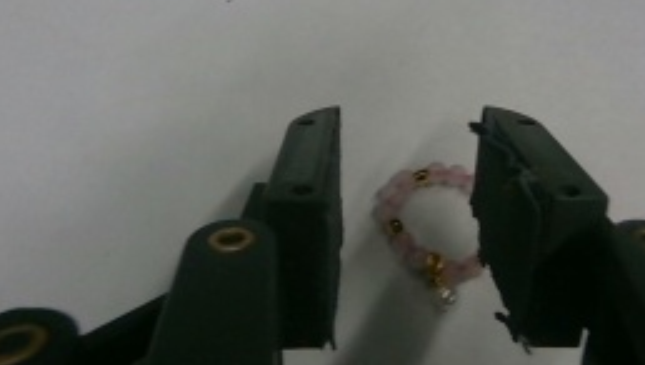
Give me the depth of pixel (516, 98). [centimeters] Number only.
13.1
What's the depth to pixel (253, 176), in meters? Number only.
0.122
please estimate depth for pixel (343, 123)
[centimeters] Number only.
12.8
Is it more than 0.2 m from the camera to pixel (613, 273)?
no
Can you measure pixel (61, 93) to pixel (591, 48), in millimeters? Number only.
134
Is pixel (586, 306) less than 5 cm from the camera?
no
